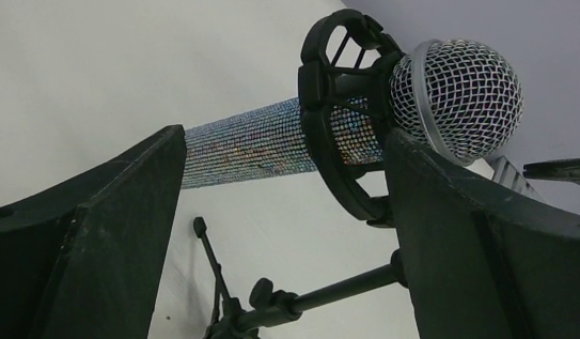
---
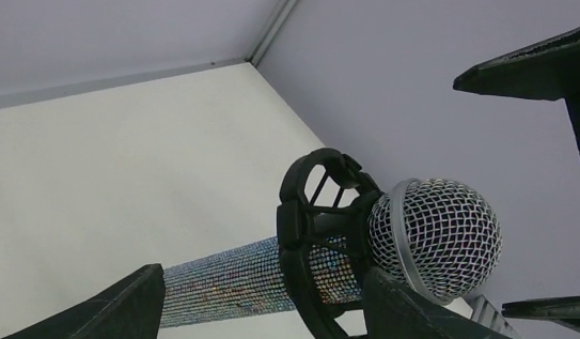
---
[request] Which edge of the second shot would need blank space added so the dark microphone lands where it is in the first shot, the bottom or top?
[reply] Bottom
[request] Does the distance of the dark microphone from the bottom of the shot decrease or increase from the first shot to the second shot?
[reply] Decrease
